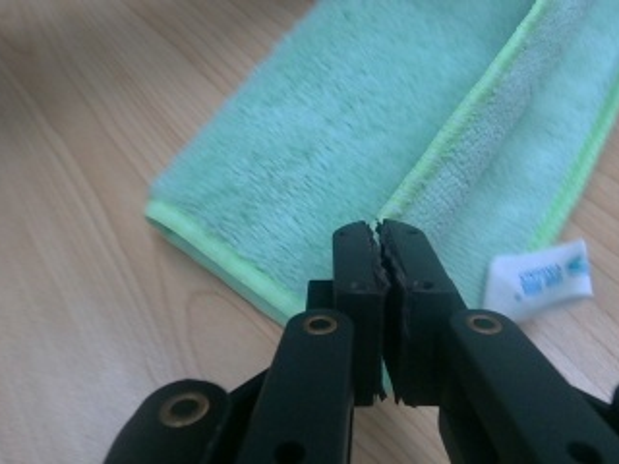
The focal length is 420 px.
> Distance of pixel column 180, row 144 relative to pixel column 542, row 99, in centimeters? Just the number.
14.4
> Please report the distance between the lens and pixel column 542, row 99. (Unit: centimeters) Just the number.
15.3
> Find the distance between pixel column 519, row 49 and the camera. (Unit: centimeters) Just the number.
15.3
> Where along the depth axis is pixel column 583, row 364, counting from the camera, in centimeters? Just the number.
11.6
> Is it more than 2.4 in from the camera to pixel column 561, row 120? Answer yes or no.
yes
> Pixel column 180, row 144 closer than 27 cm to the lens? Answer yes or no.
yes
